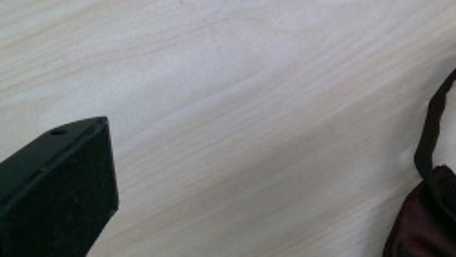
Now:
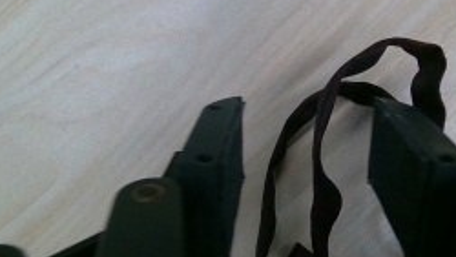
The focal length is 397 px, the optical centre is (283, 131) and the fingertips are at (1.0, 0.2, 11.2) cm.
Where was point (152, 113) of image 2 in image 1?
[346, 41]
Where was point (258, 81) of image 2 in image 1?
[430, 38]
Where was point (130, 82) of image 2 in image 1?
[334, 15]
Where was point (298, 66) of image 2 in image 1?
out of view
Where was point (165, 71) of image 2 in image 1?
[362, 14]
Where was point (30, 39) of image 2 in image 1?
out of view
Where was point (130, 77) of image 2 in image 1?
[335, 11]
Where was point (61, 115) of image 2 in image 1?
[276, 25]
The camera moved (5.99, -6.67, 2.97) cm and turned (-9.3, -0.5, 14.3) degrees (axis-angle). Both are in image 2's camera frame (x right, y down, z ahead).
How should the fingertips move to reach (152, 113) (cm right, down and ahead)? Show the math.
Same point in image 1: (346, 41)
Lens distortion: small
Corrected for the turn = (346, 41) rotated by (9.3, 0.5, -14.3) degrees = (319, -44)
Shift in x = 319 - 152 = 167 px
Pixels from centre = 319 - 283 = 36 px
Depth = (focal length * move right - pixels from centre * move ahead) / shift = (397 * 5.99 - 36 * 2.97) / 167 = (2378.03 - 106.92) / 167 = 2271.11 / 167 = 13.6 cm
Right of the camera = (x - centre x) * depth / focal length = (152 - 283) * 13.6 / 397 = -4.5 cm
Down from the camera = (y - centre y) * depth / focal length = (113 - 131) * 13.6 / 397 = -0.6 cm
Offset = (right, down, depth) - fingertips = (-4.5, -0.6, 13.6) - (1.0, 0.2, 11.2) = (-5.5, -0.8, 2.4) cm
Between the fingers? no
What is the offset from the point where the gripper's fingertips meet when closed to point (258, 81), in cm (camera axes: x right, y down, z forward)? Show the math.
Same point in image 1: (430, 38)
Lens distortion: small
Corrected for the turn = (430, 38) rotated by (9.3, 0.5, -14.3) degrees = (405, -70)
Shift in y = -70 - 81 = -151 px
Pixels from centre = -70 - 131 = -201 px
Depth = (focal length * move down - pixels from centre * move ahead) / shift = (397 * (-6.67) - (-201) * 2.97) / (-151) = (-2647.99 - (-596.97)) / (-151) = -2051.02 / (-151) = 13.6 cm
Right of the camera = (x - centre x) * depth / focal length = (258 - 283) * 13.6 / 397 = -0.9 cm
Down from the camera = (y - centre y) * depth / focal length = (81 - 131) * 13.6 / 397 = -1.7 cm
Offset = (right, down, depth) - fingertips = (-0.9, -1.7, 13.6) - (1.0, 0.2, 11.2) = (-1.9, -1.9, 2.4) cm
Between the fingers? no
